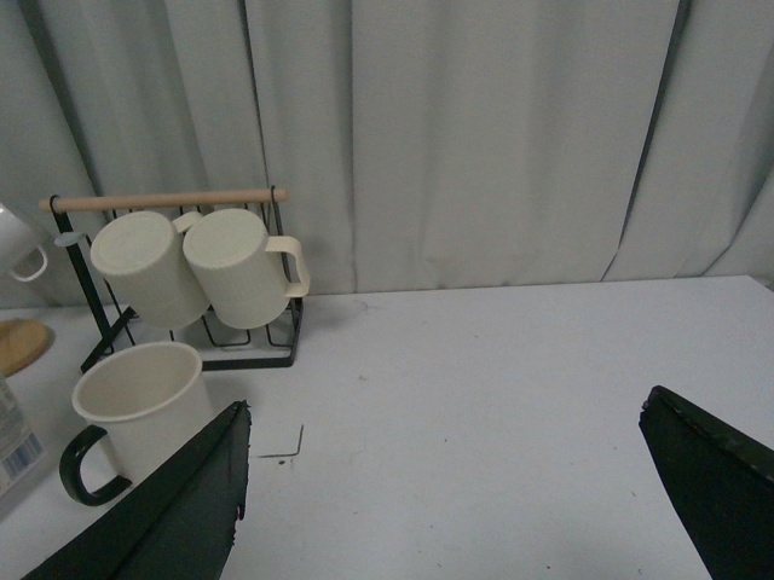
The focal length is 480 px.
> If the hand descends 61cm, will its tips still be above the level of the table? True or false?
false
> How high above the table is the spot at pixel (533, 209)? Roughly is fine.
around 12cm
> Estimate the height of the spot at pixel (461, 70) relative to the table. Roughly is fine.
around 28cm
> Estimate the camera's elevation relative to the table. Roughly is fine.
around 33cm
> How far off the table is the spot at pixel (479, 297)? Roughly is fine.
around 0cm
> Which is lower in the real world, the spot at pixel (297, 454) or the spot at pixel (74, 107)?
the spot at pixel (297, 454)
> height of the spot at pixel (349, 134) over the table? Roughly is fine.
around 22cm
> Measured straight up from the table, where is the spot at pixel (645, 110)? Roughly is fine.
around 24cm
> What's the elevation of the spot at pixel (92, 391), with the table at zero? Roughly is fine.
around 8cm
